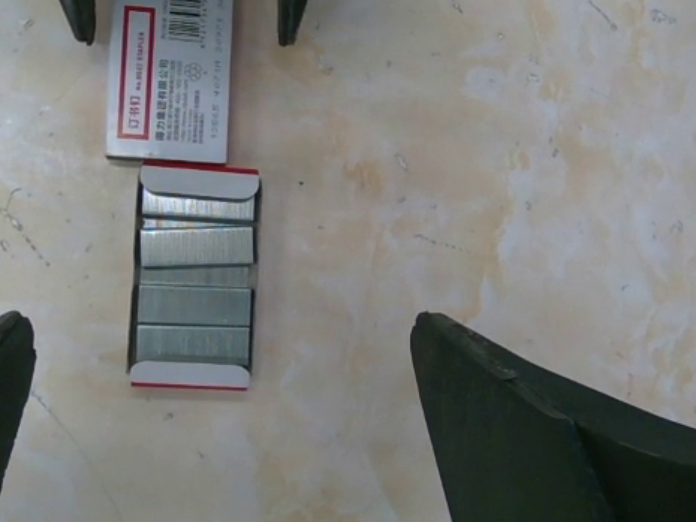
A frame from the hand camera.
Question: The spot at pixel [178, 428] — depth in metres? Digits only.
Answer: 0.211

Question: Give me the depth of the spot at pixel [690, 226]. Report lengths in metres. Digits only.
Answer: 0.262

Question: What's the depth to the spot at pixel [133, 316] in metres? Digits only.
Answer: 0.199

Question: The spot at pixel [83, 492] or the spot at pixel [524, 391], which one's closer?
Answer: spot at pixel [524, 391]

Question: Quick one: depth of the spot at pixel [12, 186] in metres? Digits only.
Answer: 0.196

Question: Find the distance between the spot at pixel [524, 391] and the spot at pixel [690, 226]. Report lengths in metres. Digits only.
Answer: 0.191

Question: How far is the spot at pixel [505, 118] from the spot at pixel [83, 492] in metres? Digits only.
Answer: 0.195

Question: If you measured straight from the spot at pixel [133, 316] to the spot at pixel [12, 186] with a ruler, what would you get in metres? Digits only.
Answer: 0.059

